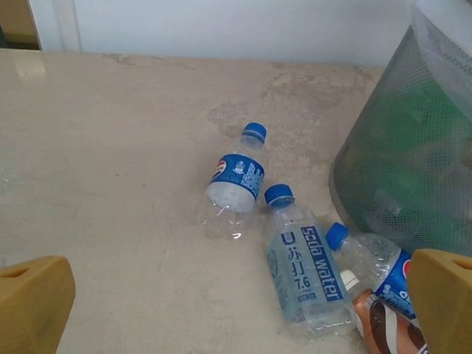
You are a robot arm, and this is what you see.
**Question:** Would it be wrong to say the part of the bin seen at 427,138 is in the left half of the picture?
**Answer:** yes

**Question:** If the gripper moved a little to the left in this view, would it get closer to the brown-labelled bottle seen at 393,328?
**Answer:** no

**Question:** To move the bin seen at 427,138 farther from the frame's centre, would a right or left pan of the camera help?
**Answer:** left

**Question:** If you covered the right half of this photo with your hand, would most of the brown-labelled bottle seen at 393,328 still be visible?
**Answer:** no

